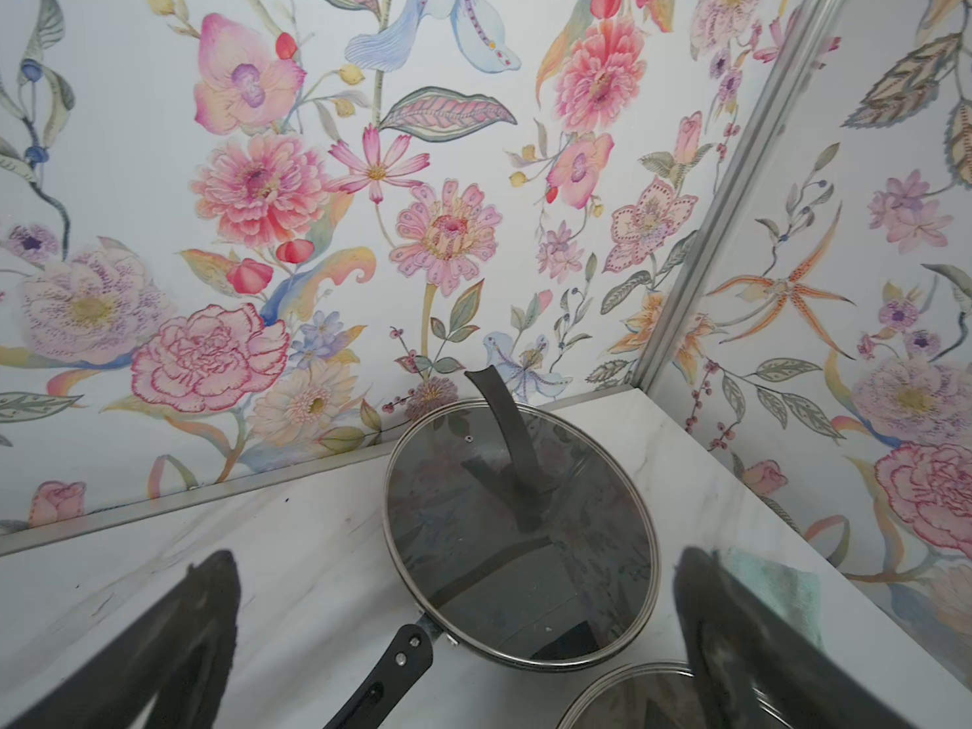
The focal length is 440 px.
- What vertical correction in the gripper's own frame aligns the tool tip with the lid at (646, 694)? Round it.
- Down by 34 centimetres
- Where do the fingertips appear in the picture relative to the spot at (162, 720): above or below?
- Above
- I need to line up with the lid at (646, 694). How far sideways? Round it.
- Right by 16 centimetres
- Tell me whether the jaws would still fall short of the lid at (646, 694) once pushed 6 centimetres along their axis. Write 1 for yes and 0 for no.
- 1
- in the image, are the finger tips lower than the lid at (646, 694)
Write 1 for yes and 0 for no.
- 0
